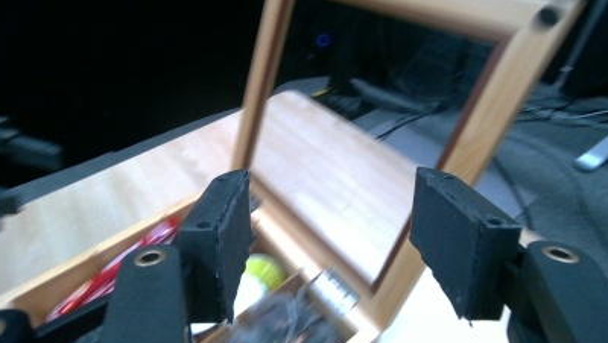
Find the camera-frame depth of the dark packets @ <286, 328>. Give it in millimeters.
Roughly 255 mm from the viewpoint.
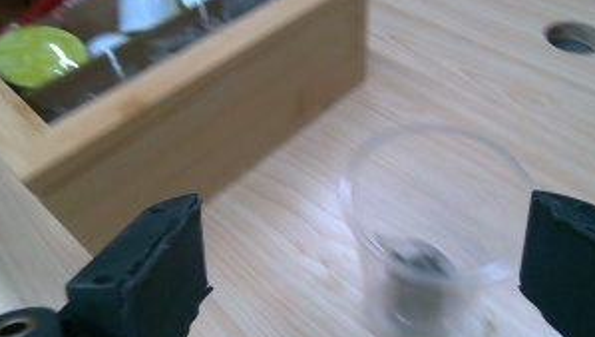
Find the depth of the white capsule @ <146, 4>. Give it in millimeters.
Roughly 310 mm from the viewpoint.
